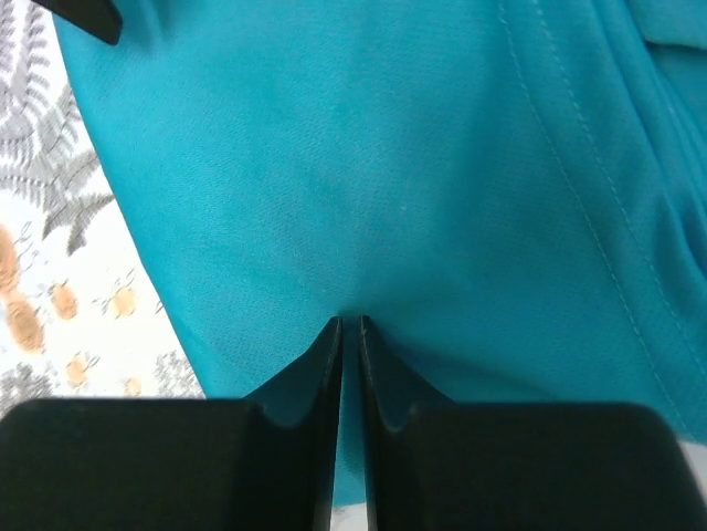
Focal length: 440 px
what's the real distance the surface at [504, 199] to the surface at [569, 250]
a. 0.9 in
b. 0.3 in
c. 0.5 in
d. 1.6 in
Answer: a
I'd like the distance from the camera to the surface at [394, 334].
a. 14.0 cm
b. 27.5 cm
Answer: a
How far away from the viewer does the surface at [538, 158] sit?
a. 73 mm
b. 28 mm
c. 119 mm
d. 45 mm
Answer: c
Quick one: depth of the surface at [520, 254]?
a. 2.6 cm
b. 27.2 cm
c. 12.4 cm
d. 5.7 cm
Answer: c
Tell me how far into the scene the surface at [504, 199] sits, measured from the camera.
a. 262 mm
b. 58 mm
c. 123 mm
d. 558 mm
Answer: c
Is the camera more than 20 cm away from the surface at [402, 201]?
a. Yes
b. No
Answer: b
